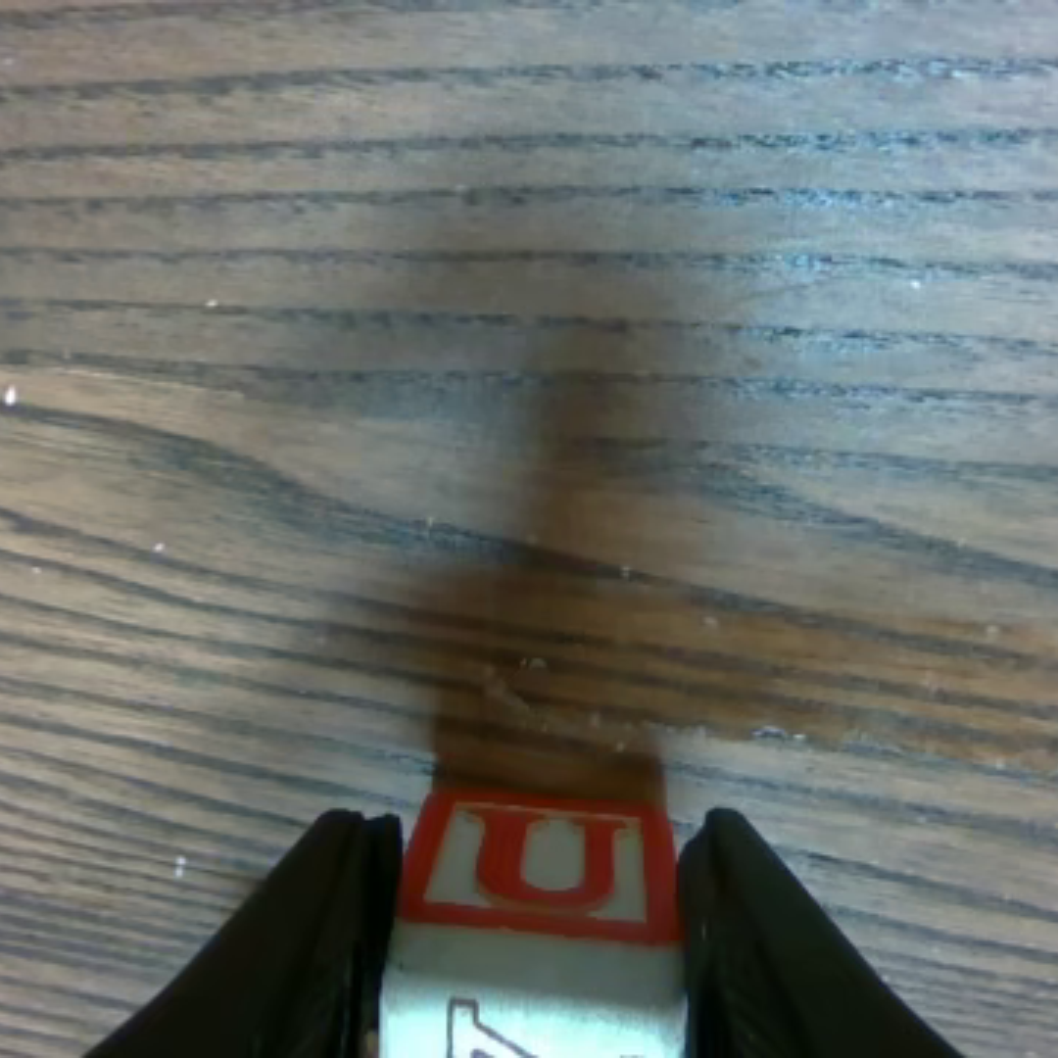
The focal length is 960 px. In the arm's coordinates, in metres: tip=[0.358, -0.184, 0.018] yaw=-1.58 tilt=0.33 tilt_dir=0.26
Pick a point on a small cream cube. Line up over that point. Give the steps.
Small cream cube: pixel (539, 862)
Where the gripper would land: (496, 869)
Offset right in the image ≈ 0.005 m
Offset up in the image ≈ -0.001 m
Image right, in the arm's axes = (cos(yaw), sin(yaw)) = (cos(-1.58), sin(-1.58)) = (-0.009, -1.000)
Image up, in the arm's axes = (-sin(yaw), cos(yaw)) = (1.000, -0.009)
Move = offset right * image right + offset up * image up = 0.005 * (-0.009, -1.000) + (-0.001) * (1.000, -0.009) = (-0.001, -0.005) m
Target = tip + move = (0.358, -0.184) + (-0.001, -0.005) = (0.357, -0.189) m
Distance to move = sqrt((-0.001)^2 + (-0.005)^2) = 0.005 m
Lined up already (within 0.02 m)? 0.005 < 0.02, so yes
